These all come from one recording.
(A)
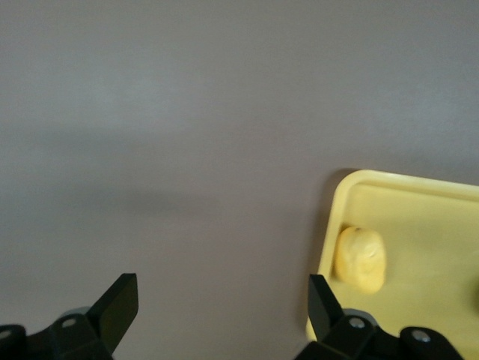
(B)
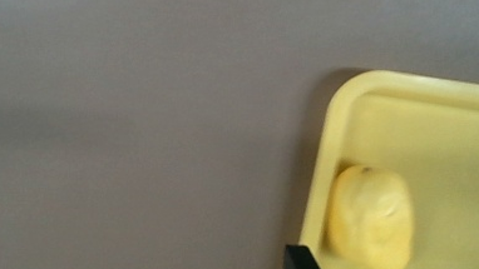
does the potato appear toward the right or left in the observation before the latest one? right
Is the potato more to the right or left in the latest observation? right
